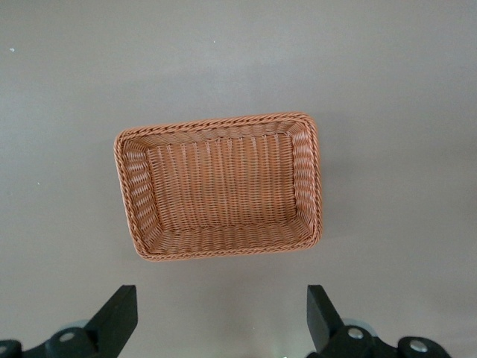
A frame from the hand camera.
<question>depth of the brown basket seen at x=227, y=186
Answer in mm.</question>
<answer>552</answer>
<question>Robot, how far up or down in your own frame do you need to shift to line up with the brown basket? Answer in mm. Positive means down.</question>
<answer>-19</answer>
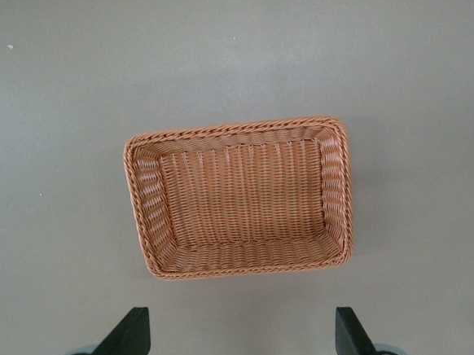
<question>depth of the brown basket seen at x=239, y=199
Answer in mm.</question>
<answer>548</answer>
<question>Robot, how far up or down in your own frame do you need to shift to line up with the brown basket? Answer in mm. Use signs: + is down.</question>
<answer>-21</answer>
